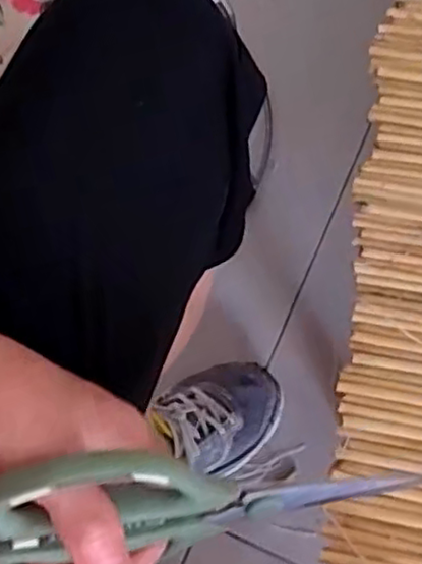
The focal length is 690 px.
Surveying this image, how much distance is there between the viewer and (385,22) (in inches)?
20.77

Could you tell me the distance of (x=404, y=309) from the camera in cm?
46.3

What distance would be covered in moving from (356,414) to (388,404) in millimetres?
22

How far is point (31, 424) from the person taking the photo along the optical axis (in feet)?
0.90

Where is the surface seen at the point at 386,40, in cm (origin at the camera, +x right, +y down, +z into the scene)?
(13.7, -18.7, 52.4)

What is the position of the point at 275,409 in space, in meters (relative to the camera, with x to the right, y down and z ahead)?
(0.062, 0.123, 0.662)

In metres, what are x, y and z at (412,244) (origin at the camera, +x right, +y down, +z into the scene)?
(0.142, -0.026, 0.476)

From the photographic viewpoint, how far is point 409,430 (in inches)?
17.20

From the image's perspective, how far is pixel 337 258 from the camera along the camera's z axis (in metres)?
0.73

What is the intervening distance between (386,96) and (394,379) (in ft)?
0.70

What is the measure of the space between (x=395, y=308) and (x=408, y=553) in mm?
156

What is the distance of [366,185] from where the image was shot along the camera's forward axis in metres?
0.49

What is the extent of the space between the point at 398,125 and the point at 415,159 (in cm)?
3.0

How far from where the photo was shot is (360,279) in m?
0.47

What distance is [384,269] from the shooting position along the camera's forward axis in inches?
18.58

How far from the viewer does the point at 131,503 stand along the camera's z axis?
293 mm
